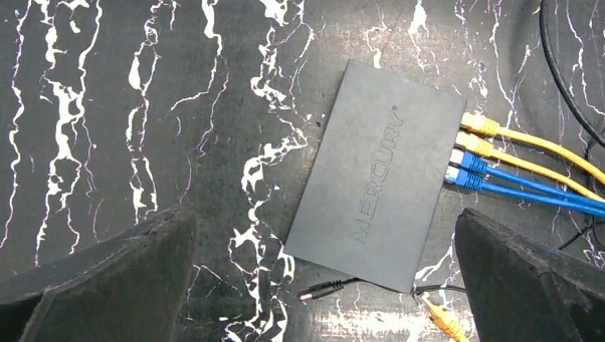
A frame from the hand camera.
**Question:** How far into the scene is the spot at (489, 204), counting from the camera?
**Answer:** Somewhere near 35 cm.

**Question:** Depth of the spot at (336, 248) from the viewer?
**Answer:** The camera is 32 cm from the spot at (336, 248).

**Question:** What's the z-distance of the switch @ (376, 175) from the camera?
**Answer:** Maybe 33 cm.

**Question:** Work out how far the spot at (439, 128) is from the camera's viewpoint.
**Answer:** Roughly 33 cm from the viewpoint.

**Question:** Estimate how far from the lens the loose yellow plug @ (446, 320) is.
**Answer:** Close to 33 cm.

